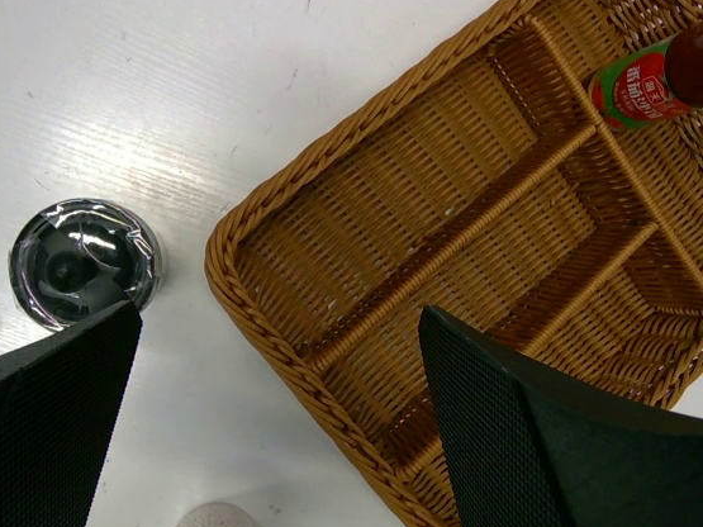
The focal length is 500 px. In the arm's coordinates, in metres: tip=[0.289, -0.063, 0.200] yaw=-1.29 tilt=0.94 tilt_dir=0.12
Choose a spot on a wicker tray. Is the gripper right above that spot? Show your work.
Wicker tray: pixel (476, 193)
Going straight down, the gripper lands at: (235, 294)
Offset right in the picture ≈ 0.181 m
Offset up in the picture ≈ 0.074 m
Picture right, in the arm's axes = (cos(yaw), sin(yaw)) = (cos(-1.29), sin(-1.29)) = (0.277, -0.961)
Picture up, in the arm's axes = (-sin(yaw), cos(yaw)) = (0.961, 0.277)
Move = offset right · picture right + offset up · picture up = 0.181 · (0.277, -0.961) + 0.074 · (0.961, 0.277) = (0.121, -0.153) m
New position = tip + move = (0.289, -0.063) + (0.121, -0.153) = (0.410, -0.216) m
Length of the move = √(0.121² + (-0.153)²) = 0.195 m
Lined up (within 0.02 m)? 0.195 ≥ 0.02, so no
